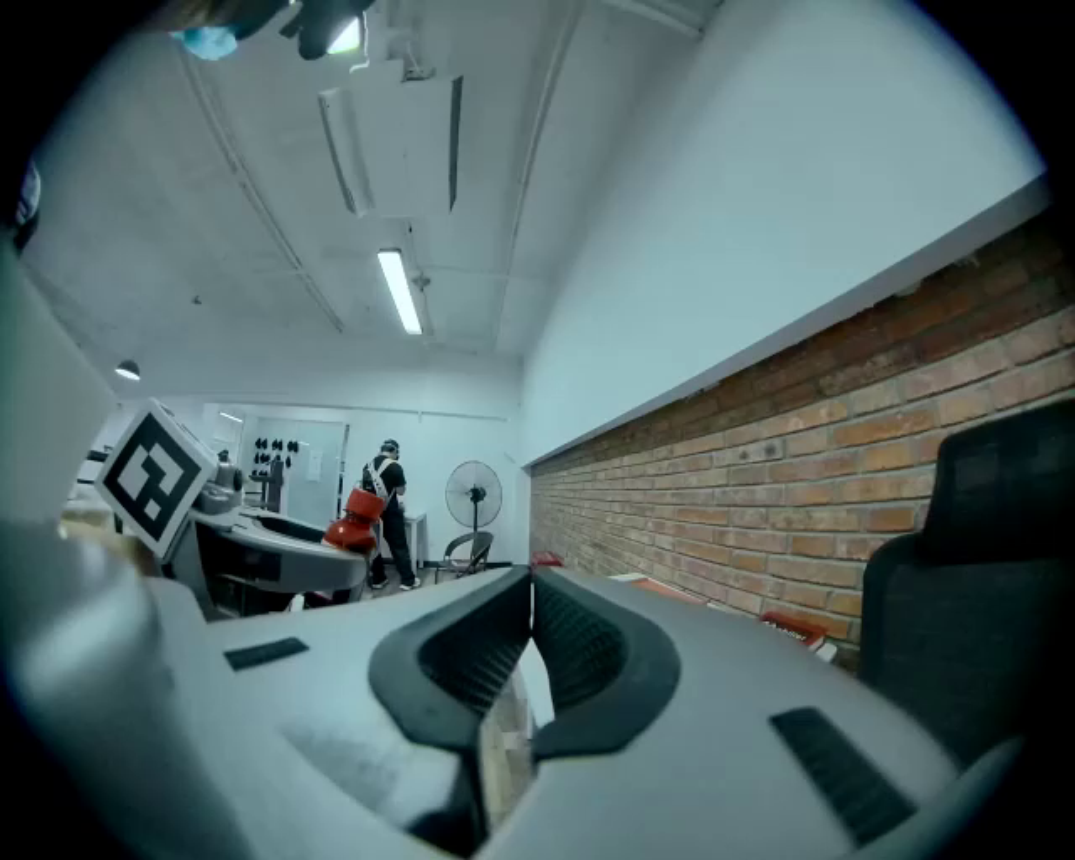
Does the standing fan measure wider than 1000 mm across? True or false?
false

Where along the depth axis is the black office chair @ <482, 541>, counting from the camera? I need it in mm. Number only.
2304

